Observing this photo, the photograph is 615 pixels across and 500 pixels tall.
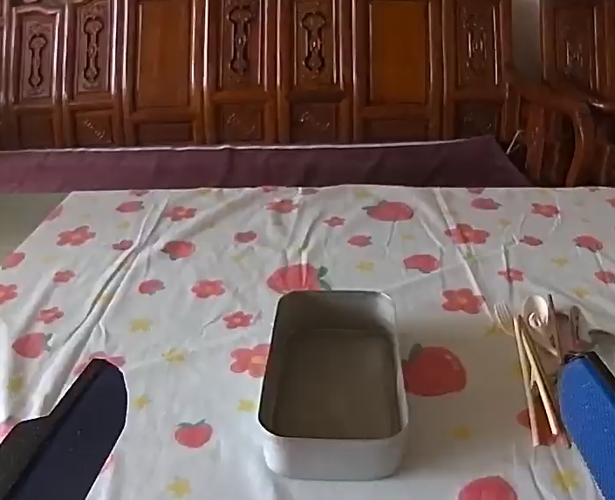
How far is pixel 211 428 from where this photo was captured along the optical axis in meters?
0.475

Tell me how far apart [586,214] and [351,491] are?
66.7 centimetres

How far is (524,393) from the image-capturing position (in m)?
0.493

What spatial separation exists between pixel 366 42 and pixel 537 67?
1.826 feet

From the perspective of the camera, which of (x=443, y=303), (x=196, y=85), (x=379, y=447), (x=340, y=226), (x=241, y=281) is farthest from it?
(x=196, y=85)

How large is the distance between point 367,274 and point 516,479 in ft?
1.163

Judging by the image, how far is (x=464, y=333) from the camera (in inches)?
22.97

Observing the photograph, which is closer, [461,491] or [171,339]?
[461,491]

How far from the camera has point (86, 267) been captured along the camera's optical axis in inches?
28.69

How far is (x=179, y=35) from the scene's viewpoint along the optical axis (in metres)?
1.495

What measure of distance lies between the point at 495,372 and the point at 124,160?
1.218 m

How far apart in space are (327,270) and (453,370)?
24.0 centimetres

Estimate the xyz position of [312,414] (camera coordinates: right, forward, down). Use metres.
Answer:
(0.004, 0.491, 0.155)

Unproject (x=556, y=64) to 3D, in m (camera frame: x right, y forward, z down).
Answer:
(0.759, 1.447, -0.563)

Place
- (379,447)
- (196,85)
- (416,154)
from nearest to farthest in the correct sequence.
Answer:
(379,447) < (416,154) < (196,85)

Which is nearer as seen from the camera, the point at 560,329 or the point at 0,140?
the point at 560,329

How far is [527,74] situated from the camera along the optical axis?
1.517 m

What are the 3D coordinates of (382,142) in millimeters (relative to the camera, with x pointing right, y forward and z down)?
(218, 1532, -312)

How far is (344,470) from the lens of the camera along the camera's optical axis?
16.19 inches

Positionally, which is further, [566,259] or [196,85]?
[196,85]

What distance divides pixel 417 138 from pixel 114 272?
3.529 ft

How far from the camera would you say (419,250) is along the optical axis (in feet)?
2.478

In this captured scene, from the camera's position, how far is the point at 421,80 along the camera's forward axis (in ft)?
4.881
